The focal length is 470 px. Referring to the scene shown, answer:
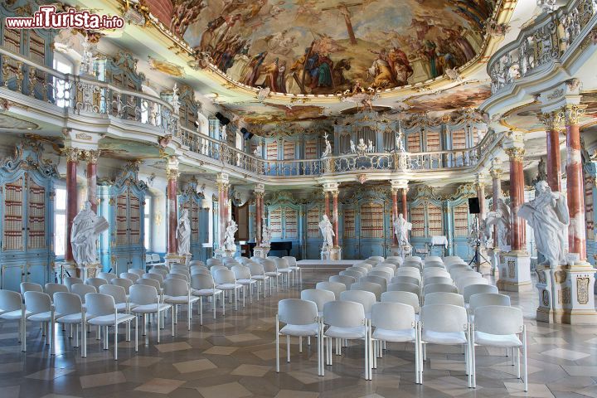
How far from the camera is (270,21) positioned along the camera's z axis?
2097cm

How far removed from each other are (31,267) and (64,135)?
4.35 metres

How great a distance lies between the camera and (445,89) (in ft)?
74.4

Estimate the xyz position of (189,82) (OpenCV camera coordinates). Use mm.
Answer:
(-4866, -5199, 20891)

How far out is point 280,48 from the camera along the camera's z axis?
2334 cm

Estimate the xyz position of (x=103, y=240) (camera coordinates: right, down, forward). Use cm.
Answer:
(-714, 153, 1712)

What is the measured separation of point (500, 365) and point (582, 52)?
5.49 m

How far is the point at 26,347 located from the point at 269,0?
1599 centimetres

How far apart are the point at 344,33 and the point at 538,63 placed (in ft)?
46.6

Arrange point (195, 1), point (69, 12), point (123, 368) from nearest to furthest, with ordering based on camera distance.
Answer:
point (123, 368) < point (69, 12) < point (195, 1)

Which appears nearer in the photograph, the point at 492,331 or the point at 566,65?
the point at 492,331

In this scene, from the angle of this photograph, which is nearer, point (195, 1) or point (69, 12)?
point (69, 12)

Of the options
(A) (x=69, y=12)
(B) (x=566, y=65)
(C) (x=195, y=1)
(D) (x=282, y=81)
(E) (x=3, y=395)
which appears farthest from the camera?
(D) (x=282, y=81)

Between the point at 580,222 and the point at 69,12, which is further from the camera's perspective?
the point at 69,12

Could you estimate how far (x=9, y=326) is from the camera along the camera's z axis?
9.78 meters

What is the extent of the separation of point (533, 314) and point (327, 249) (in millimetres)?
15045

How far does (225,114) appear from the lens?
2552 cm

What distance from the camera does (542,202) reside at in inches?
385

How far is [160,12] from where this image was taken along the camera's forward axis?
52.1 feet

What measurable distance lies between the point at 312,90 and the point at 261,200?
676cm

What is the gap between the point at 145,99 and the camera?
14.1m

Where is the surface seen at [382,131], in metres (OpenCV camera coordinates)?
(4.94, -3.97, 27.47)

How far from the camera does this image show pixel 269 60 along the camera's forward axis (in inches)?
940
